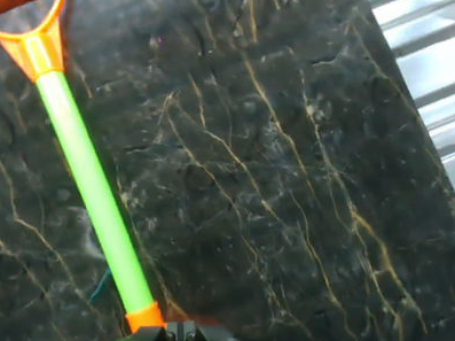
The length of the green shaft located at column 68, row 124 is about seventeen centimetres.
For the green shaft located at column 68, row 124, the width is two centimetres.
The green shaft located at column 68, row 124 and the orange D-shaped loop handle located at column 32, row 46 sit about six centimetres from each other.
